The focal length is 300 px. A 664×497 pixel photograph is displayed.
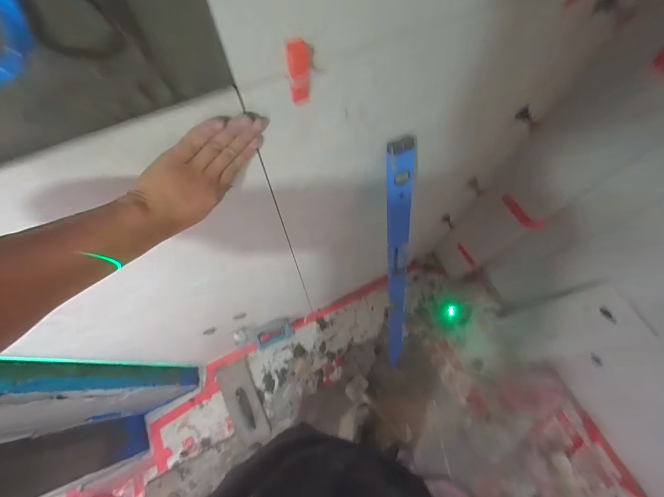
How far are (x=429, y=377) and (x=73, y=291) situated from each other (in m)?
1.53

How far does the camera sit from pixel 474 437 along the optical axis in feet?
4.47

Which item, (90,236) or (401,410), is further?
(401,410)

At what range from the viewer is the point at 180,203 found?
360 mm

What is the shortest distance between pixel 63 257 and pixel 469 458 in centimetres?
162.9

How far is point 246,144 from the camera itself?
1.231 ft

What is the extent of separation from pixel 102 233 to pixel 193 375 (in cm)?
135.7

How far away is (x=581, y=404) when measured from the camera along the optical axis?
1380 millimetres

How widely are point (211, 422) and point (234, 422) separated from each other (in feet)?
0.38

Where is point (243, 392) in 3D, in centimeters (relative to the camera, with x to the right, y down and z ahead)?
(-40.9, 66.5, 138.3)

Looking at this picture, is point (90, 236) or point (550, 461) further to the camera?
point (550, 461)

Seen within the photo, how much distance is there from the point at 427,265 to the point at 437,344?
1.384 ft

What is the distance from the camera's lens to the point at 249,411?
4.475 feet

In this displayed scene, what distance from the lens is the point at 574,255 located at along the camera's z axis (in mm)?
1167

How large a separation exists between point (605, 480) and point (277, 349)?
1508mm

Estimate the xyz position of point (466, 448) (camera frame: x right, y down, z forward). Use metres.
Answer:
(0.602, 0.894, 1.339)

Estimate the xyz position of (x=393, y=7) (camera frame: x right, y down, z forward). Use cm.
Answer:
(7.6, -29.6, 36.8)

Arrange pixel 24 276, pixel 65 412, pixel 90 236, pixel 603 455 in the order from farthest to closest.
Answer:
pixel 603 455 → pixel 65 412 → pixel 90 236 → pixel 24 276

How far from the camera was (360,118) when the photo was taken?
0.45 meters

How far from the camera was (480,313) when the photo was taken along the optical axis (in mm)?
1592

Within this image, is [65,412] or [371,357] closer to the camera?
[65,412]

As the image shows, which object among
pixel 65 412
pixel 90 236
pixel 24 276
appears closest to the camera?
pixel 24 276

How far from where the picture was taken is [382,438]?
4.586ft
